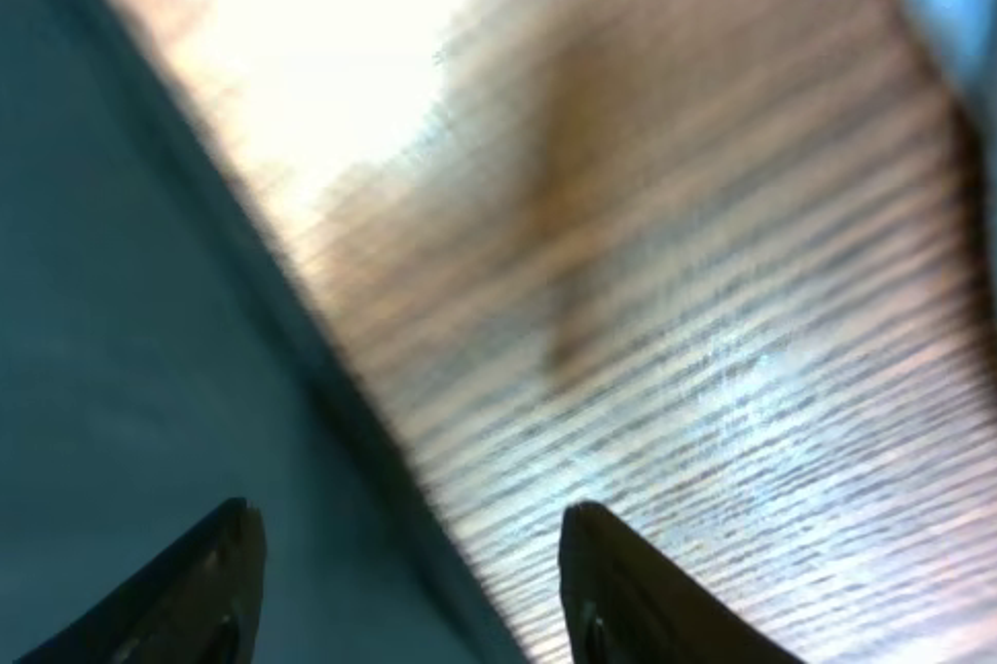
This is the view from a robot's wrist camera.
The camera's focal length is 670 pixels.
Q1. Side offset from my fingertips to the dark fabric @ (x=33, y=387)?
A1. left: 7.5 centimeters

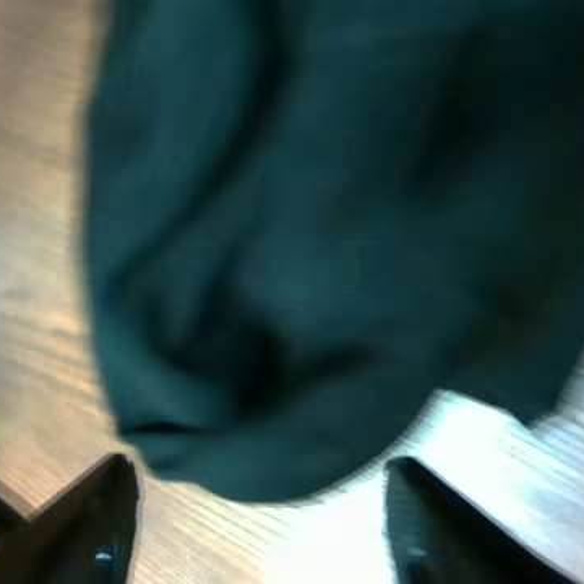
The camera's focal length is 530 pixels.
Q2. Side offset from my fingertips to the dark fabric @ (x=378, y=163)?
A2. right: 3.4 centimeters

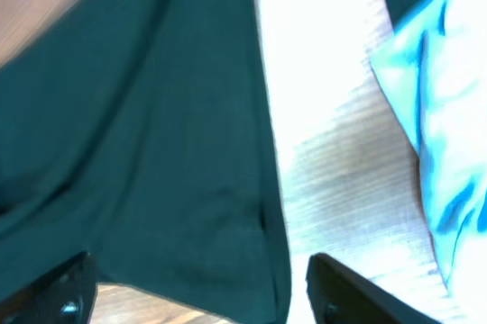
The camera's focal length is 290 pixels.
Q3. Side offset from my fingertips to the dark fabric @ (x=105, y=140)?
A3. left: 11.1 centimeters

